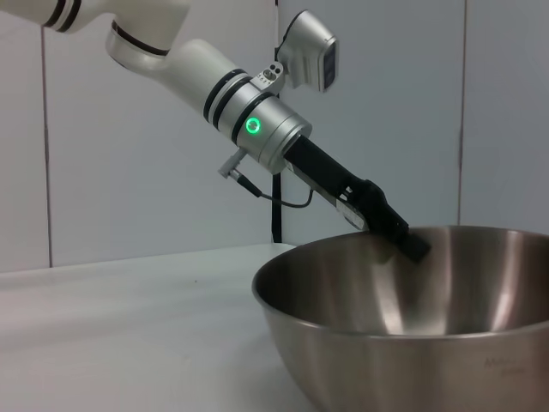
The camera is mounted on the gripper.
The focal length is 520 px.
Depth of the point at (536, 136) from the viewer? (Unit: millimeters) 595
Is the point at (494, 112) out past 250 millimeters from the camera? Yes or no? yes
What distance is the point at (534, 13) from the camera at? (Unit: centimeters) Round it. 58
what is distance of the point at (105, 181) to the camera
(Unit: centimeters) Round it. 82
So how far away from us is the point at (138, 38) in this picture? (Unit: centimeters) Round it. 47
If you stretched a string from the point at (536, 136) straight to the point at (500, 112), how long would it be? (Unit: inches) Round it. 2
